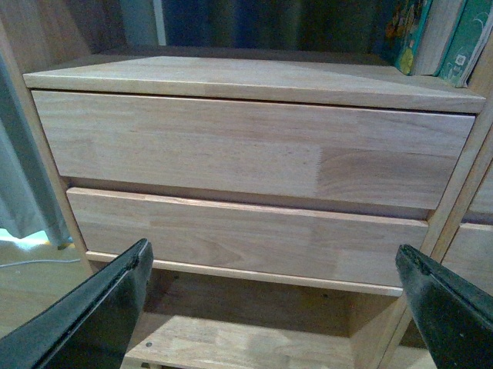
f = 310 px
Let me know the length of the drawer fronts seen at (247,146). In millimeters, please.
Approx. 549 mm.

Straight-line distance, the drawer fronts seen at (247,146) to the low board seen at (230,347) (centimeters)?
Approx. 54.8 cm.

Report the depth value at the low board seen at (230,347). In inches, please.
Approx. 28.7 in.

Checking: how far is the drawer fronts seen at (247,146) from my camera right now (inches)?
Approx. 15.7 in.

